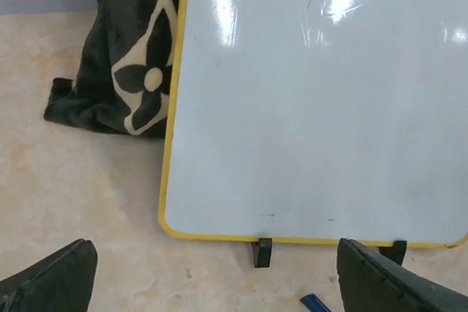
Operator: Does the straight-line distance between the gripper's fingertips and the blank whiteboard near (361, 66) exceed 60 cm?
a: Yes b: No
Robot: b: No
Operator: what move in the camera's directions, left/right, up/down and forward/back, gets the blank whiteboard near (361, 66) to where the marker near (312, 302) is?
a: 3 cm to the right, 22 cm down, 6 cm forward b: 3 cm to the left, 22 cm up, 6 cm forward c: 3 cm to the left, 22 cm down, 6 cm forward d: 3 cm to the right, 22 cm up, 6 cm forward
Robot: c: 3 cm to the left, 22 cm down, 6 cm forward
